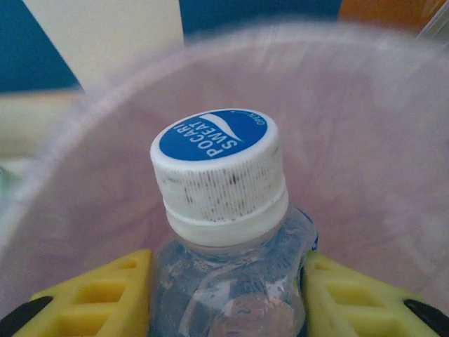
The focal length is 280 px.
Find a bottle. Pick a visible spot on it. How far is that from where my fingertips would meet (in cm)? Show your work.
Where the fingertips would meet: pixel (227, 267), depth ≈ 9.4 cm
Bottle: pixel (226, 274), depth ≈ 7.2 cm
Forward = object depth - fingertip depth = 7.2 - 9.4 = -2.2 cm
Right of the fingertips ≈ 0.0 cm
Down from the fingertips ≈ -0.6 cm
Total distance = √(forward² + right² + down²) = √((-2.2)² + 0.0² + (-0.6)²) = 2.3 cm
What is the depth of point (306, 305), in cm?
6.1
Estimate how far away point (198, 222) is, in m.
0.070
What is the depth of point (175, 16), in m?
0.245
